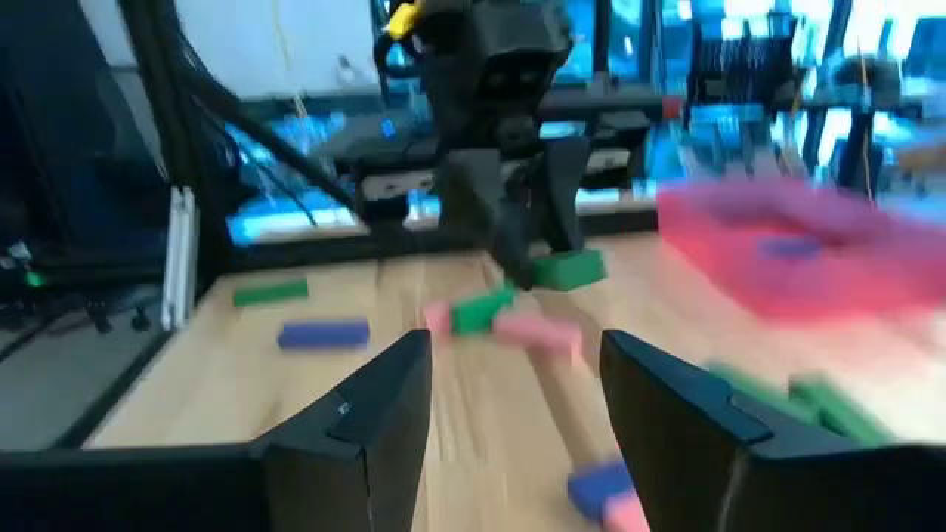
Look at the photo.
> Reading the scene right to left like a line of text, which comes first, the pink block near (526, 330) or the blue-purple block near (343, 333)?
the pink block
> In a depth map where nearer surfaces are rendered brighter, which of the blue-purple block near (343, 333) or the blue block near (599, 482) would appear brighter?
the blue block
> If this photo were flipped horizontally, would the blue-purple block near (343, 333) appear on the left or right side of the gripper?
right
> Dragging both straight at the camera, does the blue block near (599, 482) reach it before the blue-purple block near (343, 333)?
yes
